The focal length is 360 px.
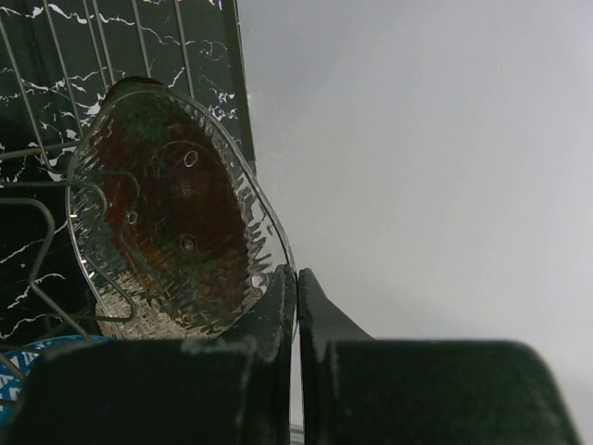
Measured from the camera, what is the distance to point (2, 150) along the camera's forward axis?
0.708 ft

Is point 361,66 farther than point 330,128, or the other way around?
point 330,128

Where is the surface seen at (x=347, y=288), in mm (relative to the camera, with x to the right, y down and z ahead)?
(79, 103, 603)

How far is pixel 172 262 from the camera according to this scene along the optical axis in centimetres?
16.5

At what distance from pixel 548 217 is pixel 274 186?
0.385 metres

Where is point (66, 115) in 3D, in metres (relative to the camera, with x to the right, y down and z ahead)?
(-0.167, -0.079, 0.255)

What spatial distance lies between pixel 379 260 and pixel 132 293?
1.428 feet

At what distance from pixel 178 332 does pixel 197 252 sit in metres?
0.046

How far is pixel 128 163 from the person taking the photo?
0.521 ft

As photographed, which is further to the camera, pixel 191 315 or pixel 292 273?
pixel 191 315

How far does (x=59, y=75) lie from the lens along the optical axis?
25.0 cm

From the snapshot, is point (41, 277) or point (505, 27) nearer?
point (41, 277)

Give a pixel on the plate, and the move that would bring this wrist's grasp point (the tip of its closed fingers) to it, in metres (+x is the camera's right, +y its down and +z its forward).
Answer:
(176, 231), offset (-0.052, -0.017, 0.009)

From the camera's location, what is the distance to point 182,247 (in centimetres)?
15.9

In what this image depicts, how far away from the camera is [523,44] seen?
41.6 cm

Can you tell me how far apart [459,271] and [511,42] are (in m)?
0.303

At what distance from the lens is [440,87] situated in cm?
45.9

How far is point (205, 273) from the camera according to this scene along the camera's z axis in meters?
0.157
